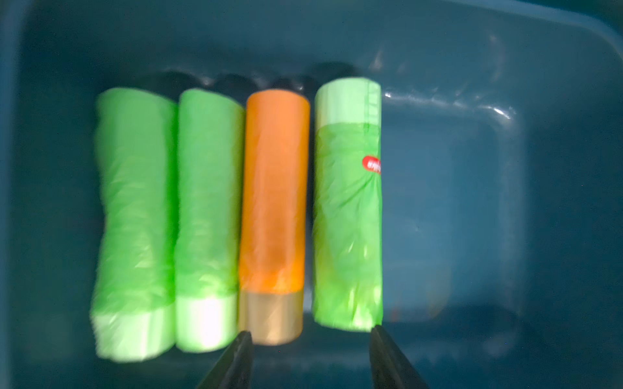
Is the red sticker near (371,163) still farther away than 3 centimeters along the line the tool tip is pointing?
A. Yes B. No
A
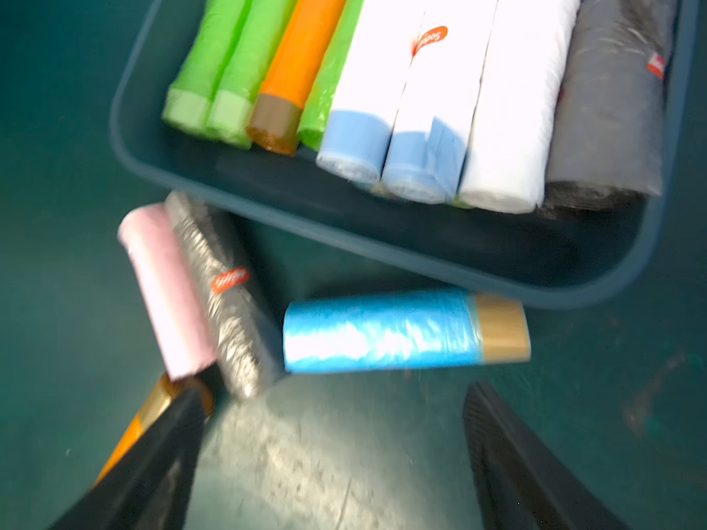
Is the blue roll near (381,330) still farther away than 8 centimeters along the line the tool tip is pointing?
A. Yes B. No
A
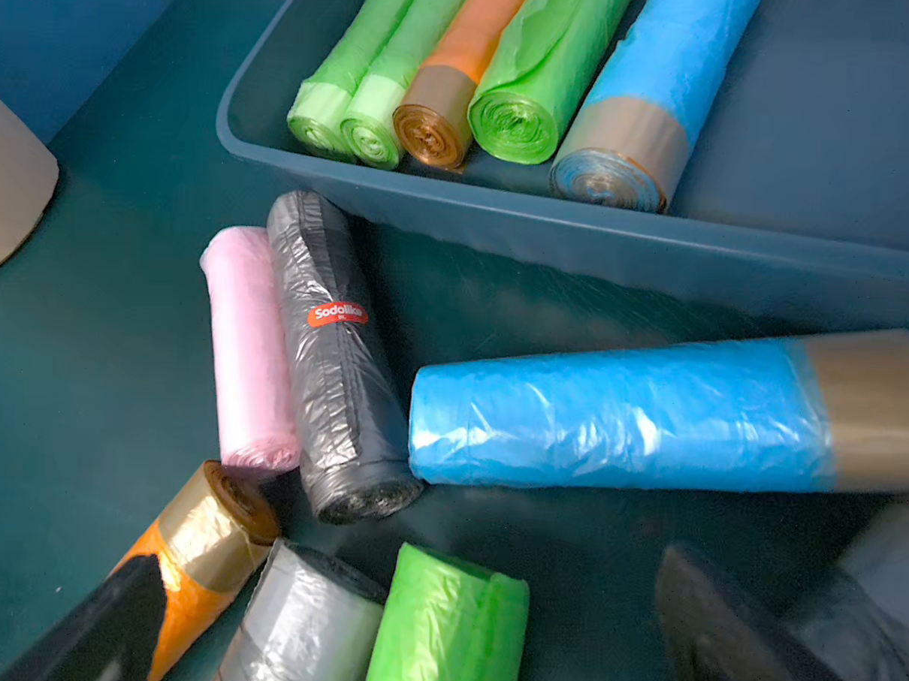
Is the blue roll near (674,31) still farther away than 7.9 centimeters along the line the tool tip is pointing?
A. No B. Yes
B
